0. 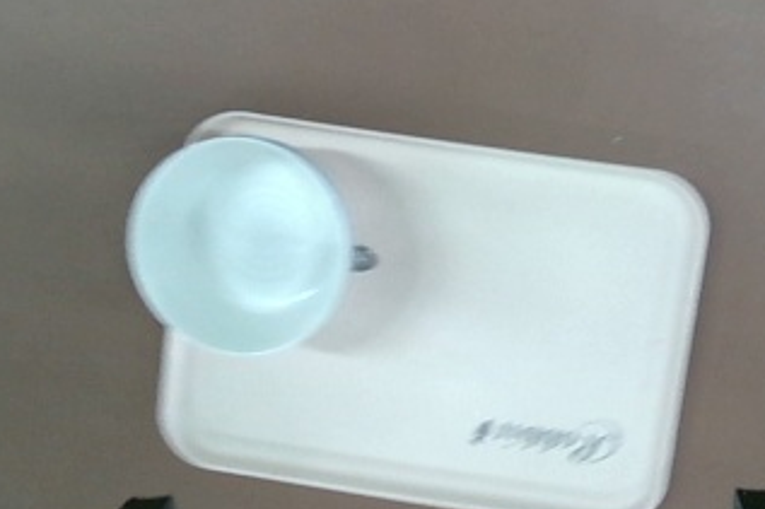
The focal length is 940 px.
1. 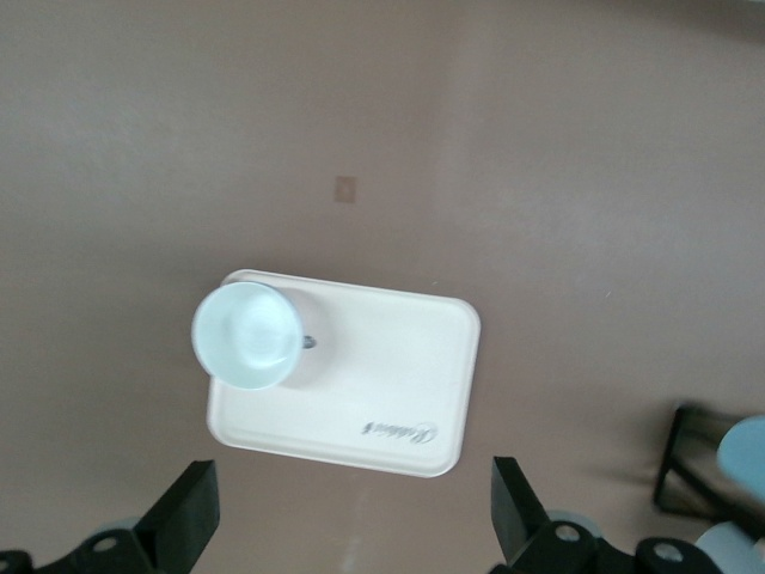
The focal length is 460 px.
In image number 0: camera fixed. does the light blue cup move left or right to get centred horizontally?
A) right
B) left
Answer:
A
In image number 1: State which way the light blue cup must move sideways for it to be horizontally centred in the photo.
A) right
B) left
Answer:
A
